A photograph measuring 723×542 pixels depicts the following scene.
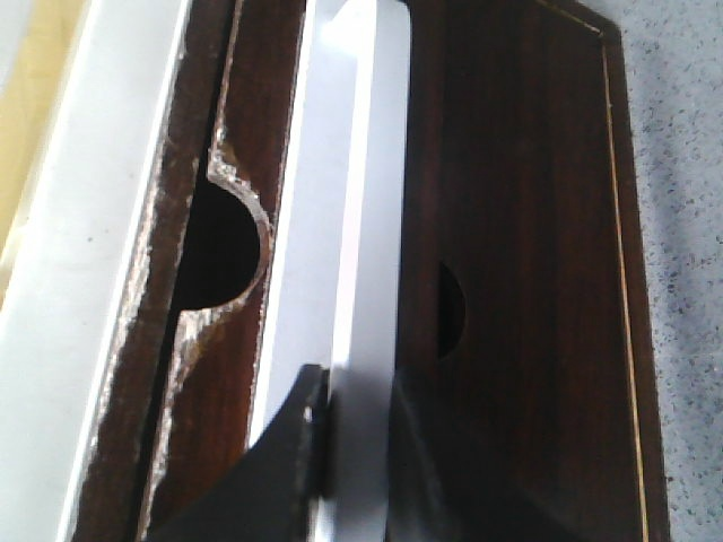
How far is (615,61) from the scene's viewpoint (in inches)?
11.24

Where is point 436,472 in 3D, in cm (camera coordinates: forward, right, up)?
(7.5, 1.0, -3.0)

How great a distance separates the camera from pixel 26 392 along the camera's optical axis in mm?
146

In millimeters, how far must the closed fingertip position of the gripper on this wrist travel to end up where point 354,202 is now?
43

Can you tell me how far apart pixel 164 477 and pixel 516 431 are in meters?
0.118

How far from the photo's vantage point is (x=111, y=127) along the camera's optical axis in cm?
17.3

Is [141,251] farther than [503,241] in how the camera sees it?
No

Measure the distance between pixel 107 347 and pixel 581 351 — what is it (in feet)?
0.557

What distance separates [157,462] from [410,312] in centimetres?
8.6

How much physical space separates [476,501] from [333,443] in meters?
0.035

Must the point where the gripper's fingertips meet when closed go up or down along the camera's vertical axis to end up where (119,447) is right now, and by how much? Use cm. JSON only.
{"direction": "down", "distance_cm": 1.8}

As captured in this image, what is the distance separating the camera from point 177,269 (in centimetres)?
16.3

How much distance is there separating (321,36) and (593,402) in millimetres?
166

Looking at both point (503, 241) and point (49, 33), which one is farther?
point (503, 241)

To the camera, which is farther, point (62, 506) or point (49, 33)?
point (49, 33)

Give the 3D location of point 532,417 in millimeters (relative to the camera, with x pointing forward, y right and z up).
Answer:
(202, 61, -61)

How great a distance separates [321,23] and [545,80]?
0.127 metres

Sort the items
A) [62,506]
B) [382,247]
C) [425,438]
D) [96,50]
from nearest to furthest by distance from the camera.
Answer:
[425,438], [382,247], [62,506], [96,50]

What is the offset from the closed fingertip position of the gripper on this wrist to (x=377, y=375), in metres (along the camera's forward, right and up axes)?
(-0.012, 0.003, 0.009)

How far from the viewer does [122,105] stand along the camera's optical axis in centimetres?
17.6

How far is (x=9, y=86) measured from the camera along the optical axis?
168mm

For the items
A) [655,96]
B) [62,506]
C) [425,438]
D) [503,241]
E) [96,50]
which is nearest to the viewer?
[425,438]

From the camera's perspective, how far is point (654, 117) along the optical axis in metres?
0.266

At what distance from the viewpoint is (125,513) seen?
14.2cm

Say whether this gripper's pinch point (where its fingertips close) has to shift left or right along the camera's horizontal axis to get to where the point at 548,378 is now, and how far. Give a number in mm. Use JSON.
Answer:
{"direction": "right", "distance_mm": 70}

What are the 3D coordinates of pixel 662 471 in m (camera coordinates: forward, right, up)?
(0.221, 0.118, -0.088)

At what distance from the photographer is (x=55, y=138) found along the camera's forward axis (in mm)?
167
